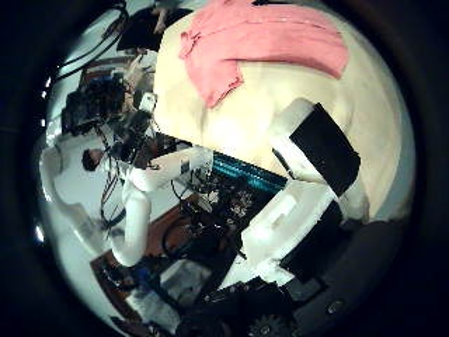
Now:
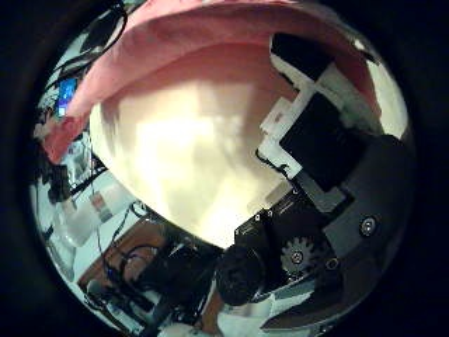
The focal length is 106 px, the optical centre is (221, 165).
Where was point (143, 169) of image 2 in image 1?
[239, 124]
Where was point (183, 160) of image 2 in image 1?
[270, 114]
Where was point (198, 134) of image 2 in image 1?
[279, 103]
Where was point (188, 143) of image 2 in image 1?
[274, 107]
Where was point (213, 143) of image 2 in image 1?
[285, 106]
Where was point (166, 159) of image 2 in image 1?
[260, 115]
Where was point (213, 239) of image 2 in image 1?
[280, 165]
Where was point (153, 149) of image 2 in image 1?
[252, 111]
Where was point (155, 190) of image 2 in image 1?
[245, 137]
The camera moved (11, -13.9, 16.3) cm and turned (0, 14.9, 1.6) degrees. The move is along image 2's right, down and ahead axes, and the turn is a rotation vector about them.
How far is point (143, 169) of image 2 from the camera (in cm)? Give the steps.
In image 1: (239, 124)
Lens distortion: too large to triangulate
Estimated depth ≈ 16.5 cm
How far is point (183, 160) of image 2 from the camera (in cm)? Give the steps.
In image 1: (270, 114)
Lens distortion: too large to triangulate
Estimated depth ≈ 12.6 cm
